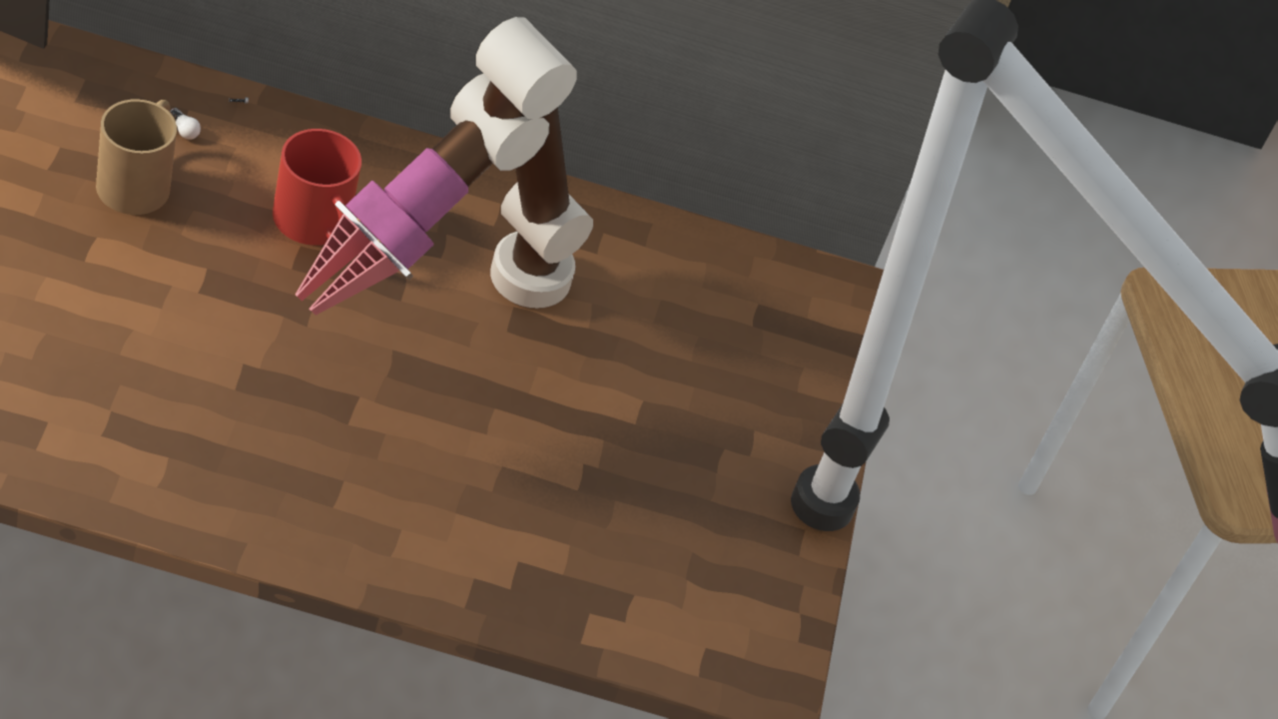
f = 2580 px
the mug near column 315, row 184 camera range:
2.8m
the spot at column 902, row 556/the bulb near column 186, row 124 closer to camera:
The bulb near column 186, row 124
the spot at column 816, row 470 camera distance:
2.7m
the spot at column 167, row 124 distance to camera:
2.8m
camera range to the spot at column 982, row 346:
3.9m
the spot at column 175, row 46 depth (from camera):
3.3m
the spot at column 338, row 580 camera distance:
2.6m
